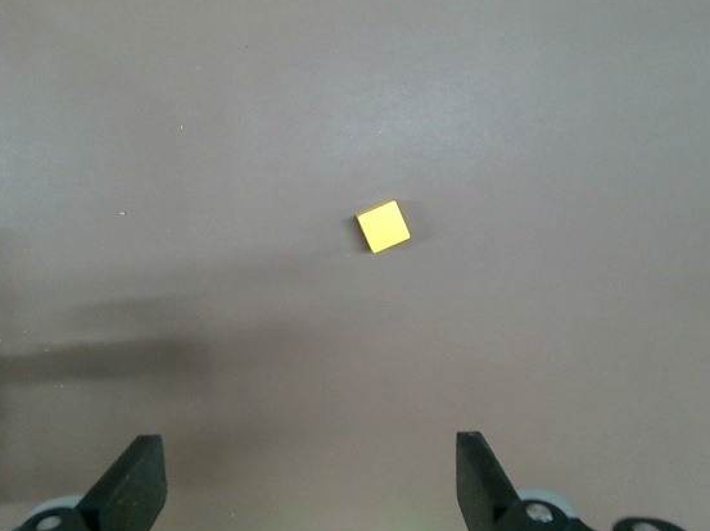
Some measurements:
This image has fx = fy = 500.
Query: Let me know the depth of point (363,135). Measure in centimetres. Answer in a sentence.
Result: I'd estimate 63.5 cm.
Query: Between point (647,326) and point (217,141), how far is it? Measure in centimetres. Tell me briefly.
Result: Close to 63.1 cm.
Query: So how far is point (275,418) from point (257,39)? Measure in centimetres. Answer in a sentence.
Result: I get 50.5 cm.
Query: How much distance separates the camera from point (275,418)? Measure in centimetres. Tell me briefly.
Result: Looks like 69.5 cm.
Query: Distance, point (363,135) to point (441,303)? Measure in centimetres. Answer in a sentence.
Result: The distance is about 24.5 cm.
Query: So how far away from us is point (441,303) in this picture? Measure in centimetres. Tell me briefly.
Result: Around 67.5 cm.
